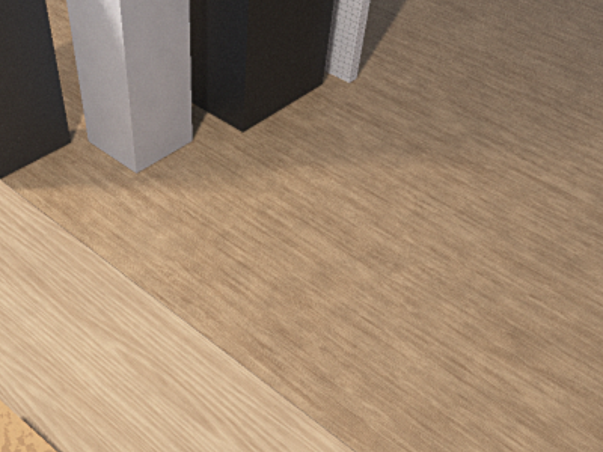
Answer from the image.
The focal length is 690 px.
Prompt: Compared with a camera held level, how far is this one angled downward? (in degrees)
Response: 42

